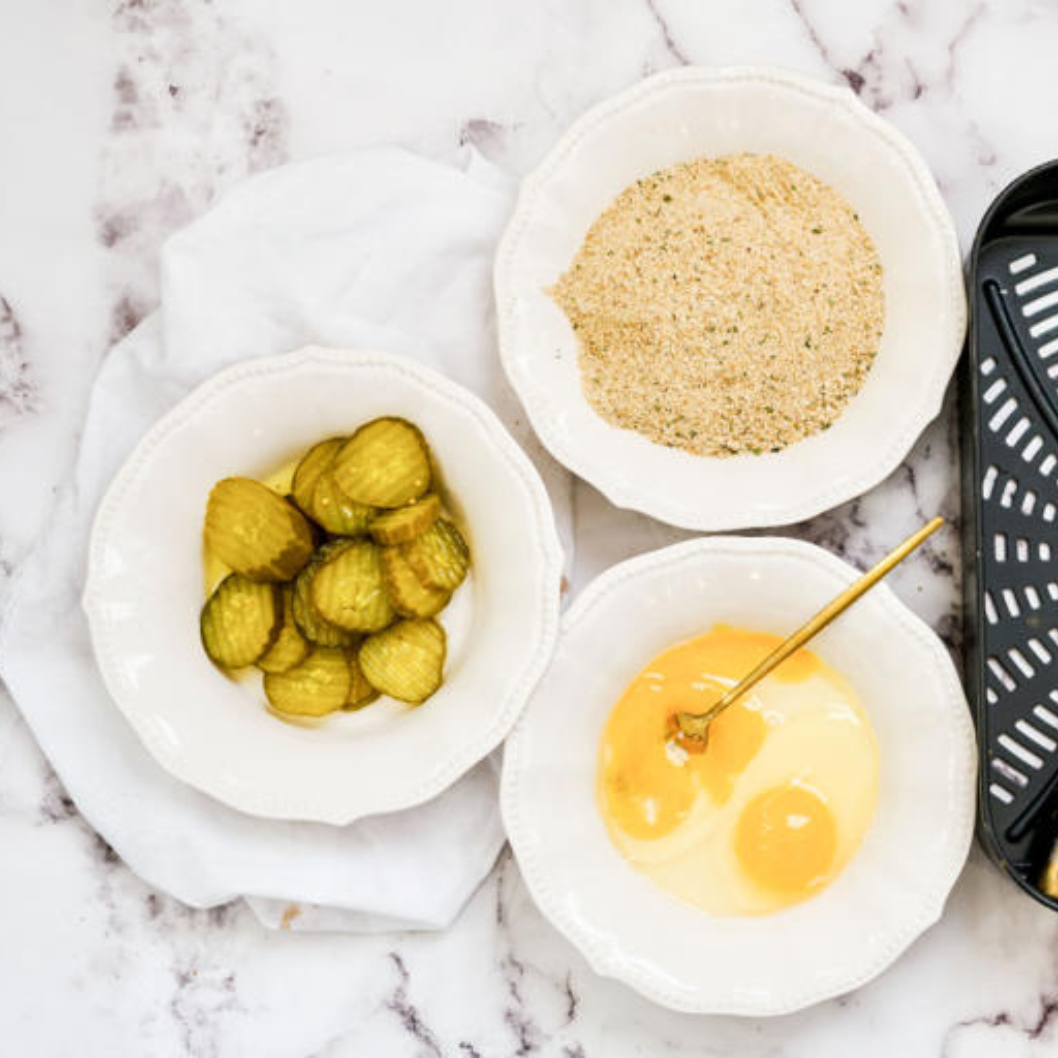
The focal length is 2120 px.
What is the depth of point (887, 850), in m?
0.891
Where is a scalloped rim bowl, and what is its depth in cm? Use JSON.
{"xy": [174, 592], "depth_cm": 88.2}
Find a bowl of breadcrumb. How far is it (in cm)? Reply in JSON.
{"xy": [732, 296], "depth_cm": 90.0}
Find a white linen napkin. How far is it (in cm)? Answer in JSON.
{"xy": [207, 323], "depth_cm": 90.2}
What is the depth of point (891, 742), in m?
0.896
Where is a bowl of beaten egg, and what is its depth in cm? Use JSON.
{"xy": [763, 790], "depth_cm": 89.8}
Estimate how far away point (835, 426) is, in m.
0.908
